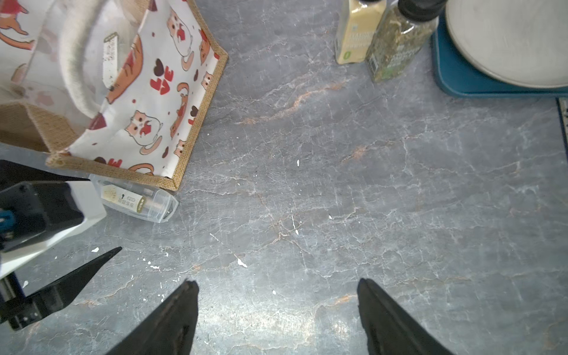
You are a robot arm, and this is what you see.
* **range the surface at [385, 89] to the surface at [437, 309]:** 27.3 centimeters
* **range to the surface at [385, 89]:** 28.8 centimeters
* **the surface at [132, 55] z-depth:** 16.8 centimeters
